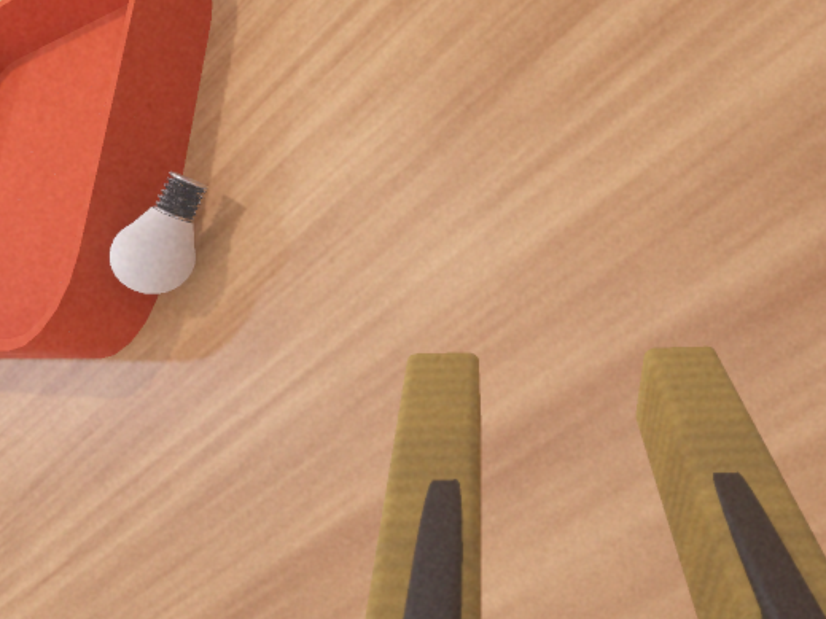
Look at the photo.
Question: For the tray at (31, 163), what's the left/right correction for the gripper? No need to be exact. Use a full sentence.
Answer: The horizontal offset in the image from the tool tip to the tray at (31, 163) is 242 mm to the left.

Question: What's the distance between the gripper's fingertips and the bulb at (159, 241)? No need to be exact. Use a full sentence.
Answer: Distance from the claw tips to the bulb at (159, 241) is estimated at 169 mm.

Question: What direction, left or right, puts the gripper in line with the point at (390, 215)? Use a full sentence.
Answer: For alignment with the point at (390, 215), the direction of travel is left.

